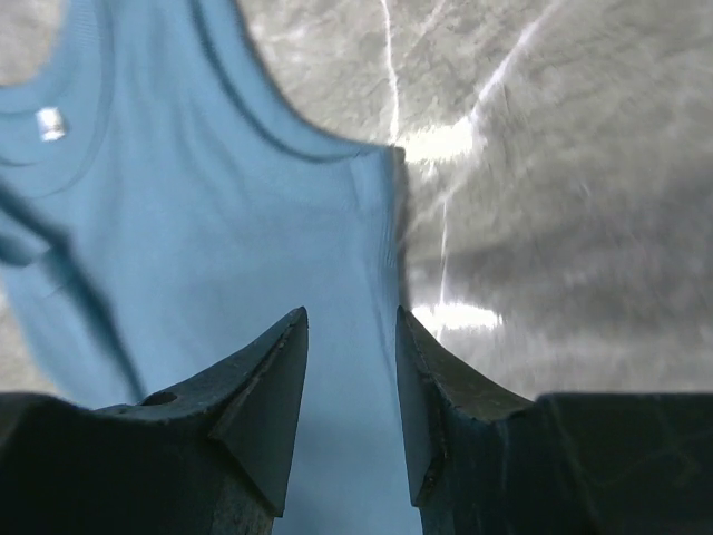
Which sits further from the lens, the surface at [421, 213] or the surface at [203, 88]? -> the surface at [203, 88]
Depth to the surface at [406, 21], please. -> 15.0 cm
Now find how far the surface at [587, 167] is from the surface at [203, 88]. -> 16.0 cm
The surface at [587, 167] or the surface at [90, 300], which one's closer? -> the surface at [587, 167]
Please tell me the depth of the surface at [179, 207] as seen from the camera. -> 22.0 cm
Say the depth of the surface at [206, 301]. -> 23.2 cm
